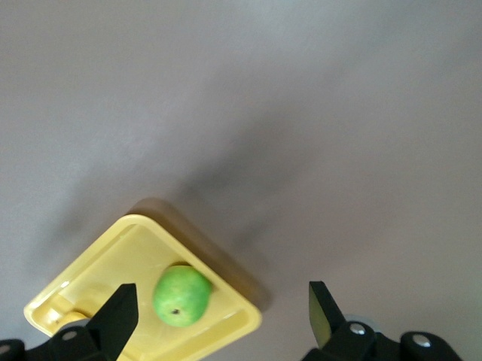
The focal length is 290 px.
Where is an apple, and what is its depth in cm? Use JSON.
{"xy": [181, 295], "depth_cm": 38.8}
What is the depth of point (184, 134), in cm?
34.6
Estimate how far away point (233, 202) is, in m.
0.381
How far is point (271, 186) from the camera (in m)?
0.365
